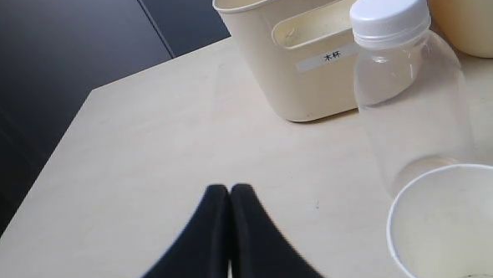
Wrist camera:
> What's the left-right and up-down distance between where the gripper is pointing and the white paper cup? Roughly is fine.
right 0.13 m; down 0.10 m
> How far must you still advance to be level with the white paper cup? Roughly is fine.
about 0.09 m
